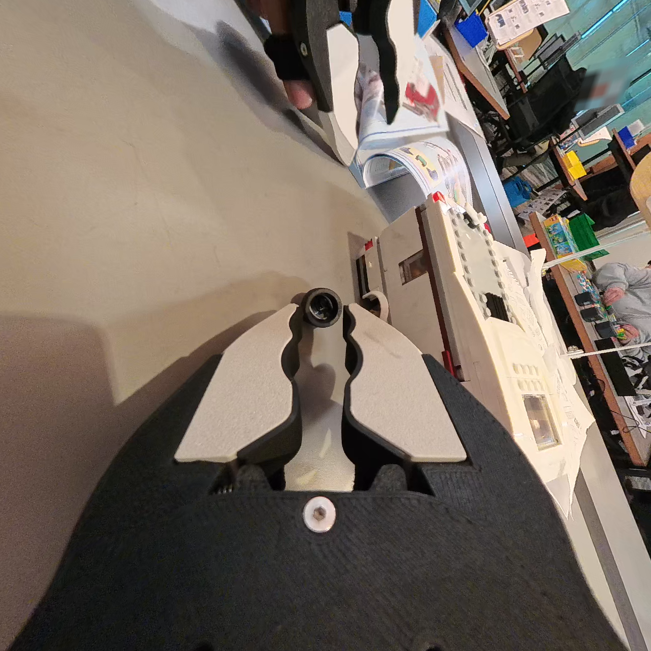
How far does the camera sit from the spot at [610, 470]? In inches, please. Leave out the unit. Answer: 15.9
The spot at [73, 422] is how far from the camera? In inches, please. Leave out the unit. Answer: 3.9
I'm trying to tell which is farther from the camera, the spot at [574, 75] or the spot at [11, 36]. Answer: spot at [574, 75]
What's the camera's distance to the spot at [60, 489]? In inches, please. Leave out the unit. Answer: 3.6
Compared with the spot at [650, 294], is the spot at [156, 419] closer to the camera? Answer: yes
